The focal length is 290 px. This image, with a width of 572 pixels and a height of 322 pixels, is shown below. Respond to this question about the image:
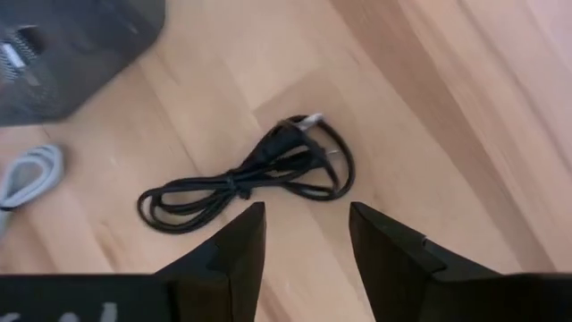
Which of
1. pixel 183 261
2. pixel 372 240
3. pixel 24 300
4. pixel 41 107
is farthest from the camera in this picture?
pixel 41 107

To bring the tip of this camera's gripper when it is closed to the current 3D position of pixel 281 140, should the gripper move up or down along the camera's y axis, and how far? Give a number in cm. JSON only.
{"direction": "up", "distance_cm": 3.1}

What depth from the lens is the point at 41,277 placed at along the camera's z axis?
3.4 centimetres

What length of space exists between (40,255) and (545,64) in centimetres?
34.3

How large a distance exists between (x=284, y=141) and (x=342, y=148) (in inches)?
1.31

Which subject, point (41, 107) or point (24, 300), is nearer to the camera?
point (24, 300)

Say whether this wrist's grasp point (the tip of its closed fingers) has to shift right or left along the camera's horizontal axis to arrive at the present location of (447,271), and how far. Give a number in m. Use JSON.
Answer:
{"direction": "right", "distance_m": 0.023}

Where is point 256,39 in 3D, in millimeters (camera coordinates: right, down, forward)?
(-16, -72, 168)

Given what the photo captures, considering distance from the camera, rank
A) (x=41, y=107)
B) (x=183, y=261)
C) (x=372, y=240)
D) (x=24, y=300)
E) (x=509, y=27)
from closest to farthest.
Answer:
(x=24, y=300)
(x=183, y=261)
(x=372, y=240)
(x=509, y=27)
(x=41, y=107)

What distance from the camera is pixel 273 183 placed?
16.6 centimetres

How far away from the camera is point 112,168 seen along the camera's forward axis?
196 millimetres

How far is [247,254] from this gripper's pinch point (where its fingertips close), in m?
0.043

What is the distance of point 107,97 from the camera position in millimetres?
191

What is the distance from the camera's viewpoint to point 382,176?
0.537 feet

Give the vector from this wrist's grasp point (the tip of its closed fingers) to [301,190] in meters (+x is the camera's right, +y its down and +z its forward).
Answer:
(0.000, -0.004, 0.057)

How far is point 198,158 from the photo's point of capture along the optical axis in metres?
0.184

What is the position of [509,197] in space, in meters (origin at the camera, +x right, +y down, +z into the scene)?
(0.120, 0.018, 0.152)

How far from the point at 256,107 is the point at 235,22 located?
5.1 cm

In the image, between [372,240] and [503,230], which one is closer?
[372,240]

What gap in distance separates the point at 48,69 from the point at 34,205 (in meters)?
0.105

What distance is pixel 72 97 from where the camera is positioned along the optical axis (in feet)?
0.615

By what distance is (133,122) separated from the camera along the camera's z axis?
0.189 metres

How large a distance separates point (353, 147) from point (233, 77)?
0.082m

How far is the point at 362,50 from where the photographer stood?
0.158 metres

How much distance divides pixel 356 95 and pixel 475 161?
7.2 cm

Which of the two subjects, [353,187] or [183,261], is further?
[353,187]

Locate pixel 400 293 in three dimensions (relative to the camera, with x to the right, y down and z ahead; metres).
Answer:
(0.029, 0.032, 0.070)
